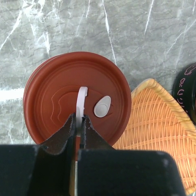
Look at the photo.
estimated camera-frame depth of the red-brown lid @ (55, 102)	151 millimetres
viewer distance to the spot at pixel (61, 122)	155 millimetres
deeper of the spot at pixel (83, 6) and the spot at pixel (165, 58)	The spot at pixel (165, 58)
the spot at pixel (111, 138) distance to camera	177 millimetres
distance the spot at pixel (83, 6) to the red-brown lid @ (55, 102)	178 millimetres
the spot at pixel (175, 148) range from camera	287 millimetres
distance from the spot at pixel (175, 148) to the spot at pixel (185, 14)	237 millimetres
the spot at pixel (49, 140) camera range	84 millimetres
